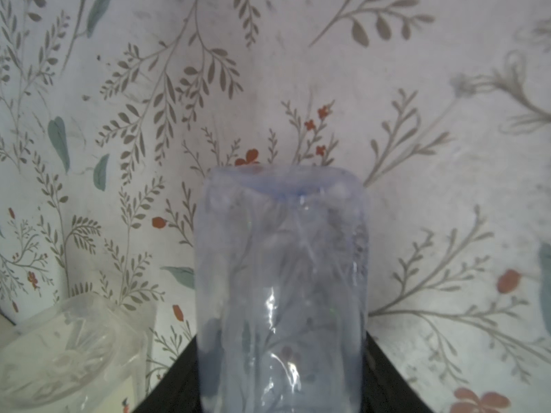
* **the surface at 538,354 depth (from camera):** 7.6 cm
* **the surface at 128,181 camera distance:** 13.4 cm
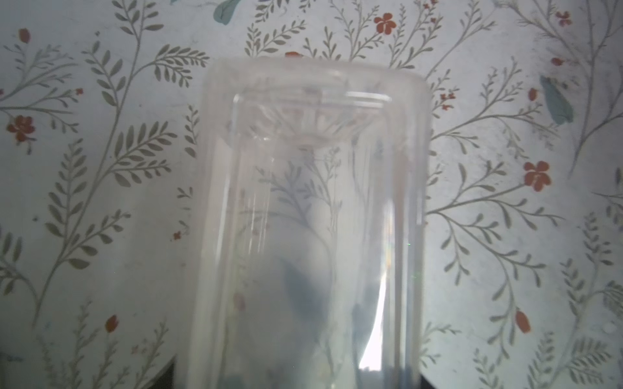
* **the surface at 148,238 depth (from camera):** 11.2 cm
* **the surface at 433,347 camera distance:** 11.4 cm
